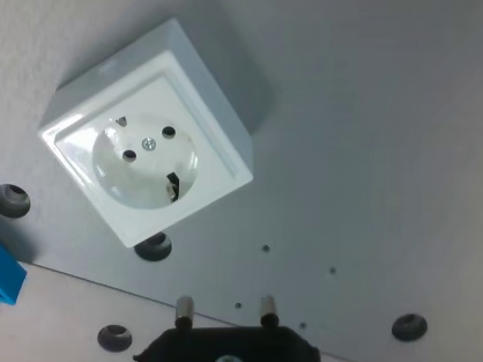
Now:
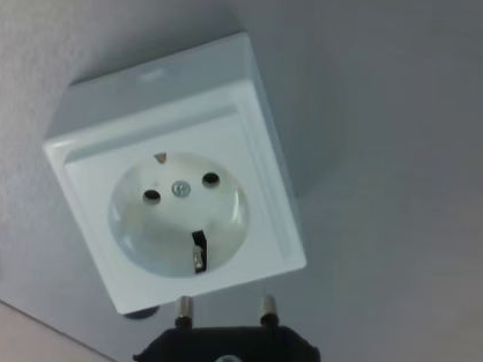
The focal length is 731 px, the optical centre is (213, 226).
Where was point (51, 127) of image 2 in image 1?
[42, 120]
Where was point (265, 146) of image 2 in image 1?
[192, 95]
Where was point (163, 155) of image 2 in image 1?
[123, 119]
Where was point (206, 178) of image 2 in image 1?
[165, 132]
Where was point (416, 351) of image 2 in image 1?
[386, 238]
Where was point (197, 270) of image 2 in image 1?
[172, 200]
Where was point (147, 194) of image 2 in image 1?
[126, 154]
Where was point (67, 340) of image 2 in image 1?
[109, 290]
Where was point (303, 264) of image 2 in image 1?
[250, 178]
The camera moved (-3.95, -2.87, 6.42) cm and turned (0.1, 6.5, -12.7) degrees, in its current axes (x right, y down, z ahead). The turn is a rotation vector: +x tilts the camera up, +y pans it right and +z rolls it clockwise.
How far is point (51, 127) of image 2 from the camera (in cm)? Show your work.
In image 1: (42, 120)
Lens distortion: small
Corrected for the turn = (42, 120) rotated by (-0.1, -6.5, 12.7) degrees = (-19, 72)
Disparity in x = -19 − 51 = -70 px
Pixels from centre = -19 − 213 = -232 px
Depth = (focal length × move right − pixels from centre × move ahead) ÷ disparity = (731 × (-3.95) − (-232) × 6.42) ÷ (-70) = (-2887.45 − (-1489.44)) ÷ (-70) = -1398.01 ÷ (-70) = 20.0 cm
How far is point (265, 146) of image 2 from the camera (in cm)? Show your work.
In image 1: (192, 95)
Lens distortion: small
Corrected for the turn = (192, 95) rotated by (-0.1, -6.5, 12.7) degrees = (139, 85)
Disparity in x = 139 − 265 = -126 px
Pixels from centre = 139 − 213 = -74 px
Depth = (focal length × move right − pixels from centre × move ahead) ÷ disparity = (731 × (-3.95) − (-74) × 6.42) ÷ (-126) = (-2887.45 − (-475.08)) ÷ (-126) = -2412.37 ÷ (-126) = 19.1 cm
